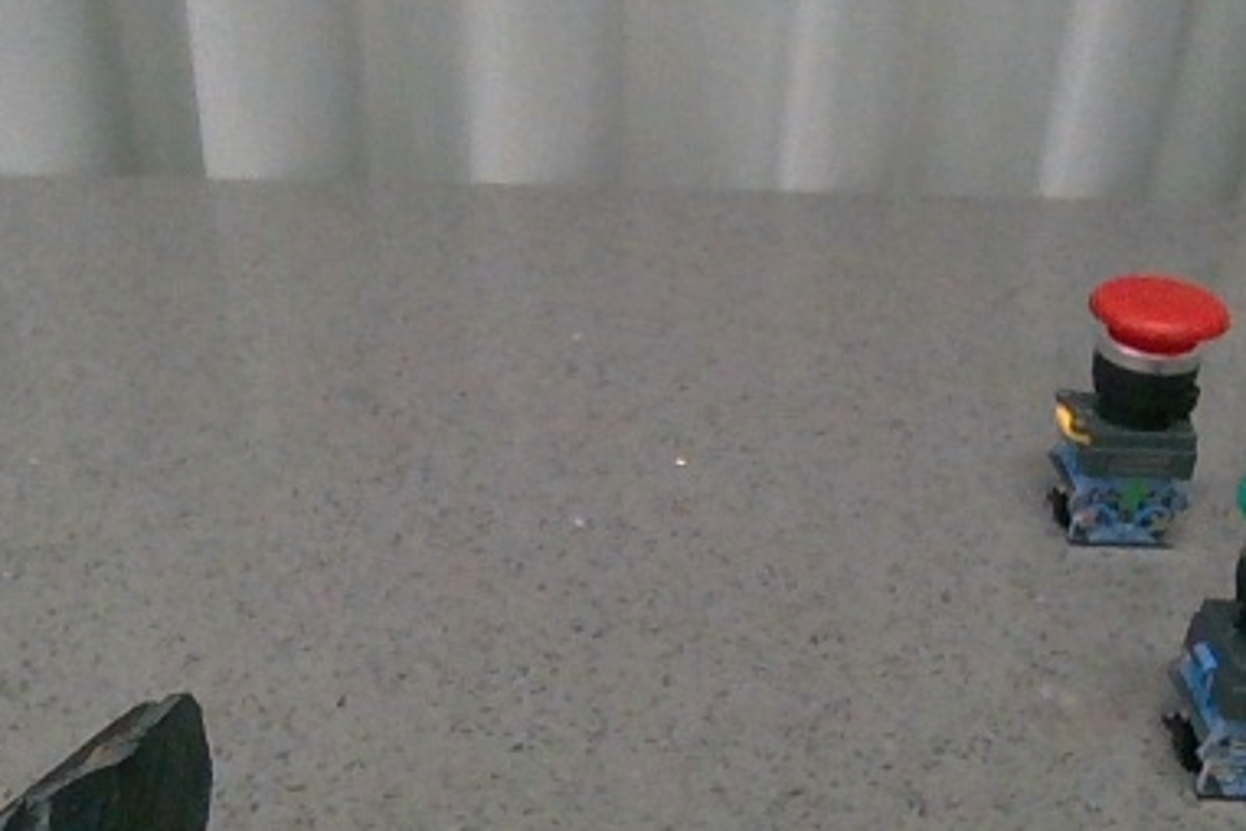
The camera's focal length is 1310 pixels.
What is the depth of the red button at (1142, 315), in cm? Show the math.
True size ≈ 3.6 cm
Endpoints: (1097, 315), (1228, 315)
Size in the image = 1228 - 1097 = 131 px
Depth = focal length * true size / size in the image = 1310 * 3.6 / 131 = 36.0 cm
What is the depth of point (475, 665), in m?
0.342
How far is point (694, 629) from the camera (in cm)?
35.6
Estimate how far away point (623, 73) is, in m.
0.658
